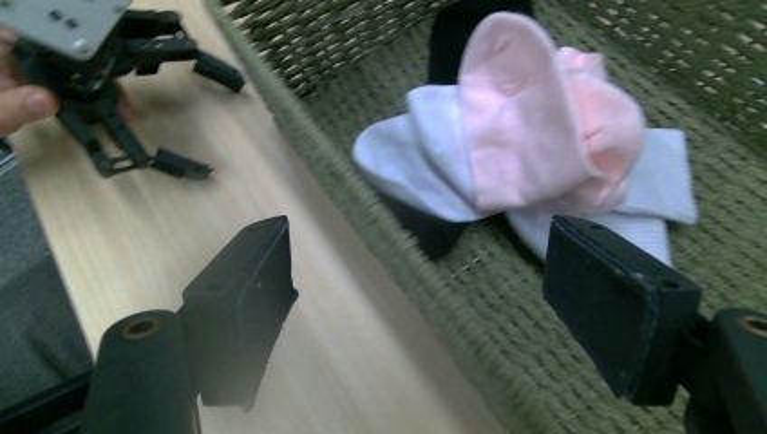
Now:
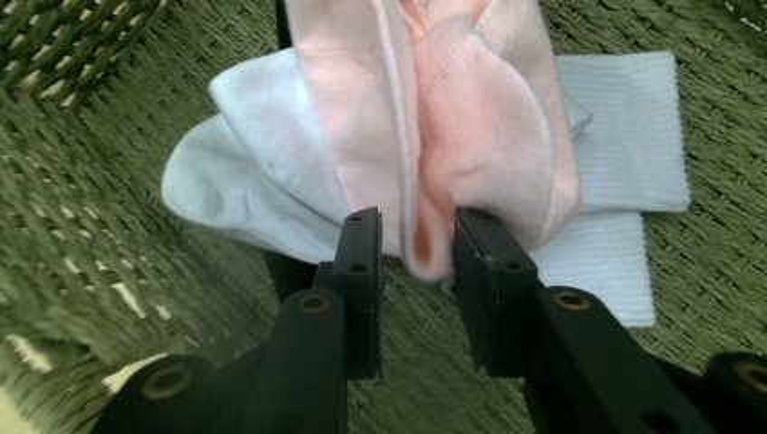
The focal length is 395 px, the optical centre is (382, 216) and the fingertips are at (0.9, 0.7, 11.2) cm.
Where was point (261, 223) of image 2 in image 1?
[408, 187]
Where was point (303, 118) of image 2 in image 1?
[454, 124]
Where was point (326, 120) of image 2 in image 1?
[470, 125]
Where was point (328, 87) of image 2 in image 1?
[475, 103]
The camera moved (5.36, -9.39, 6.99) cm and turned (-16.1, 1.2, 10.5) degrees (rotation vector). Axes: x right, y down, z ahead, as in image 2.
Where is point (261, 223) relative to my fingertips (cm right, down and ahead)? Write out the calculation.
Same point in image 1: (408, 187)
Lens distortion: small
With the camera's turn undone = (408, 187) rotated by (16.1, -1.2, -10.5) degrees = (384, 67)
Disparity in y = 67 - 223 = -156 px
Pixels from centre = 67 - 216 = -149 px
Depth = (focal length * move down - pixels from centre * move ahead) / disparity = (395 * (-9.39) - (-149) * 6.99) / (-156) = (-3709.05 - (-1041.51)) / (-156) = -2667.54 / (-156) = 17.1 cm
Right of the camera = (x - centre x) * depth / focal length = (261 - 382) * 17.1 / 395 = -5.2 cm
Down from the camera = (y - centre y) * depth / focal length = (223 - 216) * 17.1 / 395 = 0.3 cm
From the fingertips = (right, down, depth) - fingertips = (-5.2, 0.3, 17.1) - (0.9, 0.7, 11.2) = (-6.1, -0.4, 5.9) cm
If I closed now, would that point be between the fingertips? no
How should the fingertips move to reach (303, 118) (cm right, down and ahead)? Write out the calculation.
Same point in image 1: (454, 124)
Lens distortion: small
With the camera's turn undone = (454, 124) rotated by (16.1, -1.2, -10.5) degrees = (423, -17)
Disparity in y = -17 - 118 = -135 px
Pixels from centre = -17 - 216 = -233 px
Depth = (focal length * move down - pixels from centre * move ahead) / disparity = (395 * (-9.39) - (-233) * 6.99) / (-135) = (-3709.05 - (-1628.67)) / (-135) = -2080.38 / (-135) = 15.4 cm
Right of the camera = (x - centre x) * depth / focal length = (303 - 382) * 15.4 / 395 = -3.1 cm
Down from the camera = (y - centre y) * depth / focal length = (118 - 216) * 15.4 / 395 = -3.8 cm
From the fingertips = (right, down, depth) - fingertips = (-3.1, -3.8, 15.4) - (0.9, 0.7, 11.2) = (-4.0, -4.5, 4.2) cm
If I closed now, would that point be between the fingertips? no
